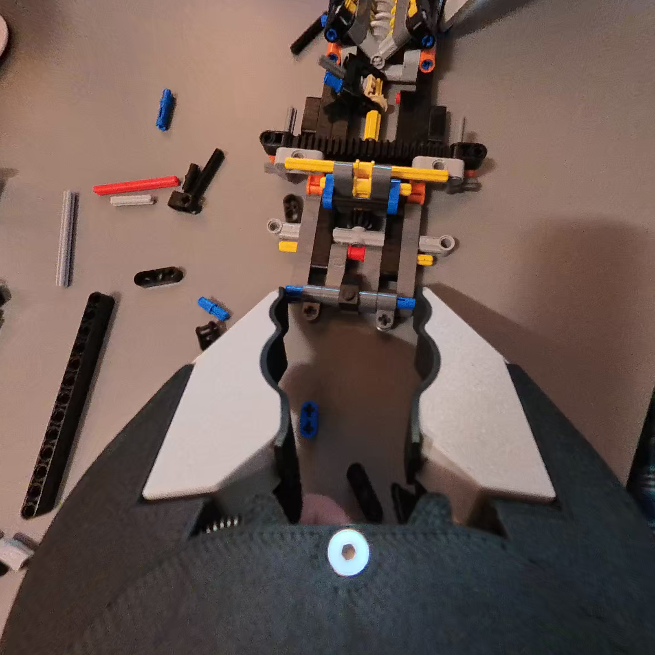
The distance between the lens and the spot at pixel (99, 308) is 17 cm.
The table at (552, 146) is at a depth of 15 cm.
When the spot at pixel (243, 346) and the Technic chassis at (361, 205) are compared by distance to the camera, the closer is the spot at pixel (243, 346).
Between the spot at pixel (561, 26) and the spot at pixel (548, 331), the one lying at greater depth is the spot at pixel (561, 26).
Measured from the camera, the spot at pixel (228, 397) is 8 cm away.
